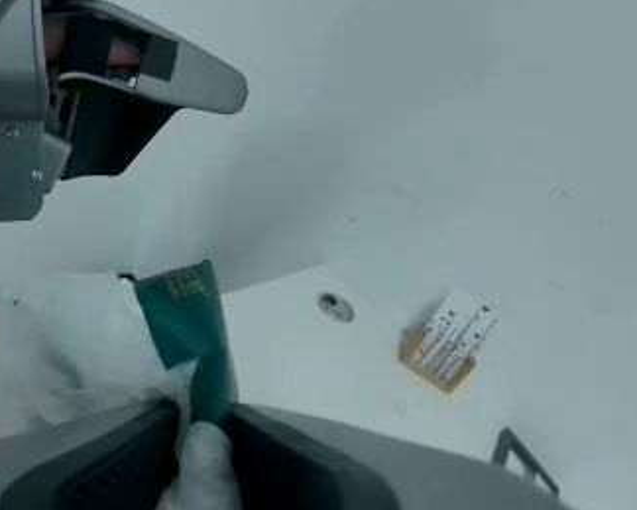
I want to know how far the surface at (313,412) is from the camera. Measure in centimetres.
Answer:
31.8
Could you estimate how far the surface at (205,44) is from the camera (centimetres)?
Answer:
67.1
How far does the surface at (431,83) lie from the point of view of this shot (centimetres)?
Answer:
44.1
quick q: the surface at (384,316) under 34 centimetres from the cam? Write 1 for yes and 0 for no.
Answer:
0
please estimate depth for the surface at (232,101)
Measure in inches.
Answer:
6.0
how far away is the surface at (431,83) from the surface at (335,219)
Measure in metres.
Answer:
0.276
